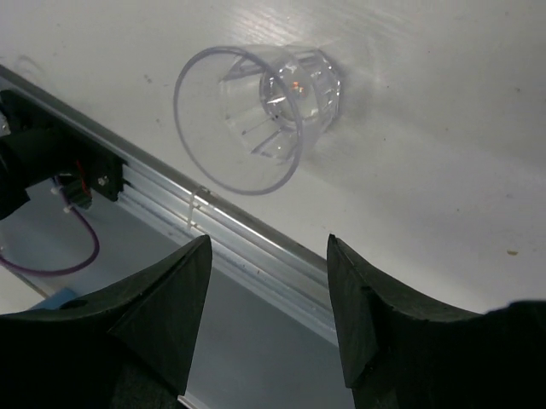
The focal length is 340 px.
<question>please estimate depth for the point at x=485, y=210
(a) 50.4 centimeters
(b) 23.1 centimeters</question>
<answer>(b)</answer>
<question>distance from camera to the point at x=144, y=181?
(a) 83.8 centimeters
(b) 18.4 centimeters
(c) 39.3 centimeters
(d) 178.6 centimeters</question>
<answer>(c)</answer>
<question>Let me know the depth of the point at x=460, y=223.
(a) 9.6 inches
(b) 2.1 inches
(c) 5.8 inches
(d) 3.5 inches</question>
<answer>(a)</answer>
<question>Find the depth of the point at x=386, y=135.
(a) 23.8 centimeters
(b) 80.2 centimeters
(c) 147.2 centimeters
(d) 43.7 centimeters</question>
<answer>(a)</answer>
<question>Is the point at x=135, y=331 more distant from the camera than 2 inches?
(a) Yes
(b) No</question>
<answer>(a)</answer>
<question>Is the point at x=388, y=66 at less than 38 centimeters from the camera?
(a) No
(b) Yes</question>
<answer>(b)</answer>
